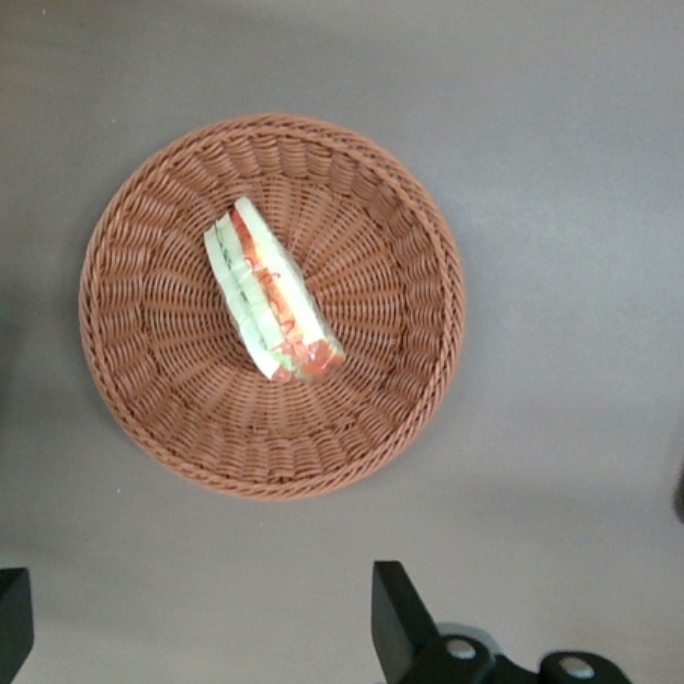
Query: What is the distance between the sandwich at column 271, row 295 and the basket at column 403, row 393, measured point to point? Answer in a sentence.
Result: The straight-line distance between the sandwich and the basket is 150 millimetres.
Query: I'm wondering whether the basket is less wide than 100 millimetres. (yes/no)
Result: No.
